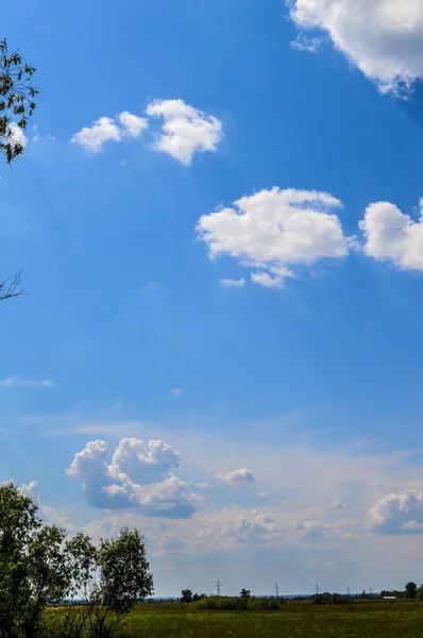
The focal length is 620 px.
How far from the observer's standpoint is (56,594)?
53.0 meters

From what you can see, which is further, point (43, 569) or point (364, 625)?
point (364, 625)

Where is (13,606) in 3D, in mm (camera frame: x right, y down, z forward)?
(-14080, 20421, 43938)

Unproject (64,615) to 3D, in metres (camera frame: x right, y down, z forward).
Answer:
(-13.88, 27.90, 58.31)

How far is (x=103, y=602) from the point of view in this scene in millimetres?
58094

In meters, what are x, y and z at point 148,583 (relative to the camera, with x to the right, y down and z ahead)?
(-6.11, 25.51, 59.75)

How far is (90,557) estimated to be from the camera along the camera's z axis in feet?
187

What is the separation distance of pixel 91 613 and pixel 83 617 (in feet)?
2.80

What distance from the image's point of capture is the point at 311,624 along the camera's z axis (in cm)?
7575

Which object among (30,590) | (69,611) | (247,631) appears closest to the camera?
(30,590)

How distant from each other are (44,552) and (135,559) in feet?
33.8

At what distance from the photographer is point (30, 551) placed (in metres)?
51.9

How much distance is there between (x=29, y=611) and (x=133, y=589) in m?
11.3

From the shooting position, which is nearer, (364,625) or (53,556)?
(53,556)

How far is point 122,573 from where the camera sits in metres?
58.7

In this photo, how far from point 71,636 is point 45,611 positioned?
356 cm

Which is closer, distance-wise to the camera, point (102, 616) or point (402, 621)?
point (102, 616)

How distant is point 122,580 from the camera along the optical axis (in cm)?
5856

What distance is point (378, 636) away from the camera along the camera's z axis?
61250 millimetres

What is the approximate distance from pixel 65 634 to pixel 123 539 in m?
9.54

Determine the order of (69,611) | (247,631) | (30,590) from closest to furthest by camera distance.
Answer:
1. (30,590)
2. (69,611)
3. (247,631)

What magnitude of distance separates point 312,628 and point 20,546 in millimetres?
37419

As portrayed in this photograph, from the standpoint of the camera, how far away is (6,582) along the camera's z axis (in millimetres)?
42031
